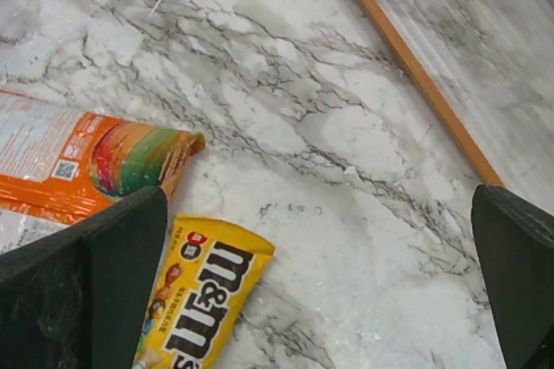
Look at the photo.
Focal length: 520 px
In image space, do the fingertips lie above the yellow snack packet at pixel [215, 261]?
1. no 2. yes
2. yes
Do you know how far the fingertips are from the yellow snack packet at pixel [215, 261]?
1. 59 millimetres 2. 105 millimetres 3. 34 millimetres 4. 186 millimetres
4. 186 millimetres
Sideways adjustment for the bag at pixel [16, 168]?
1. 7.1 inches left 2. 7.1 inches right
1. 7.1 inches left
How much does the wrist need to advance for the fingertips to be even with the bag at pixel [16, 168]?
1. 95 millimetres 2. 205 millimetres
1. 95 millimetres
